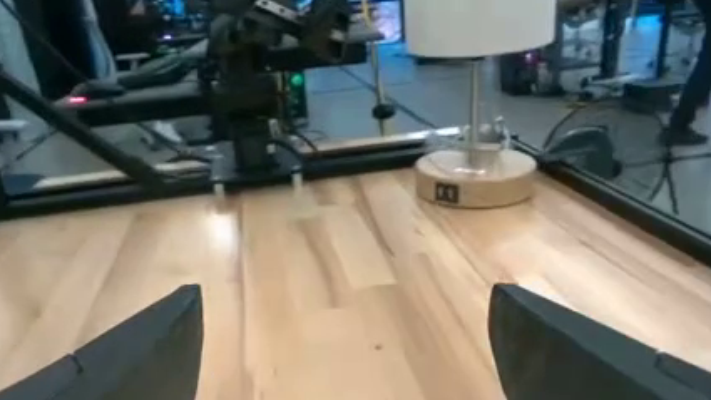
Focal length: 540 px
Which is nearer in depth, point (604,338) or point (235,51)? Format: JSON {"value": "point (604,338)"}
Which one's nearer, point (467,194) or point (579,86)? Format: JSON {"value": "point (467,194)"}
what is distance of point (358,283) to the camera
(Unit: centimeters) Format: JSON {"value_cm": 48.5}
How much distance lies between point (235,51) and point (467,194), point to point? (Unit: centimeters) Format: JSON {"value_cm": 31.9}
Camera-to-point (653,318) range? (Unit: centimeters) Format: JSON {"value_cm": 41.7}
